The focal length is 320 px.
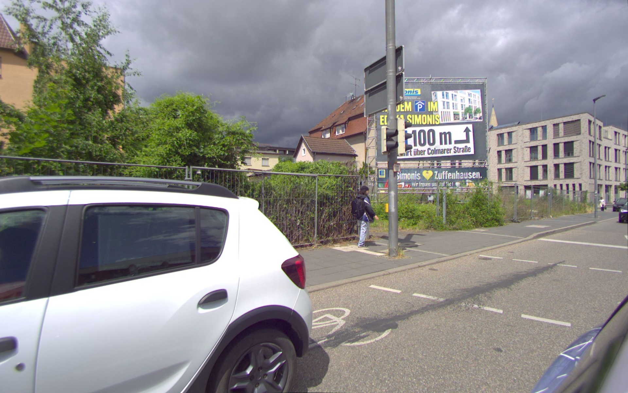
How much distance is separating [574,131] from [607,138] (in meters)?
11.4

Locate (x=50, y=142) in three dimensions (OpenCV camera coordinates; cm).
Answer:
(-478, -88, 598)

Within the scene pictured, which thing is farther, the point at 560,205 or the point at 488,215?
the point at 560,205

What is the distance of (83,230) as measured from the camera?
6.20ft

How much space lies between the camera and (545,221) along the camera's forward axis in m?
16.8

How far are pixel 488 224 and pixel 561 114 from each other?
5416 cm

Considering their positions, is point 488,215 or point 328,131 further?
point 328,131

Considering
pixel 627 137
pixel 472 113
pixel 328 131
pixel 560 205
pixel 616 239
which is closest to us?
pixel 616 239

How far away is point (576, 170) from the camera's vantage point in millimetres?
52581

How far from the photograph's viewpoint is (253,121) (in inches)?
301

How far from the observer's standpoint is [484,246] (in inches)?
354

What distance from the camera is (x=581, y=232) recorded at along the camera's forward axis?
42.2 feet

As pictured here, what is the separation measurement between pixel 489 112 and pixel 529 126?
169 feet

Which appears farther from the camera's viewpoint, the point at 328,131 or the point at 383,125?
the point at 328,131

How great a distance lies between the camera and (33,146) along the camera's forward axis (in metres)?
5.75

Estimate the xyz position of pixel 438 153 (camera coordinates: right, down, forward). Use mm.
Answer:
(6861, -1998, 17290)

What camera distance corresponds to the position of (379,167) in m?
37.3

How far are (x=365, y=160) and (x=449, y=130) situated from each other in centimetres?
1947

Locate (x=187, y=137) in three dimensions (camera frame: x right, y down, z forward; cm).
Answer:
(-280, -122, 742)

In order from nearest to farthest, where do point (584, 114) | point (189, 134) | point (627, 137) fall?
point (189, 134), point (584, 114), point (627, 137)

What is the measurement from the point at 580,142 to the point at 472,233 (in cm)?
5577

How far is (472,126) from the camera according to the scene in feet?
56.9

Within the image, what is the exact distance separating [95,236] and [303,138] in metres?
28.1
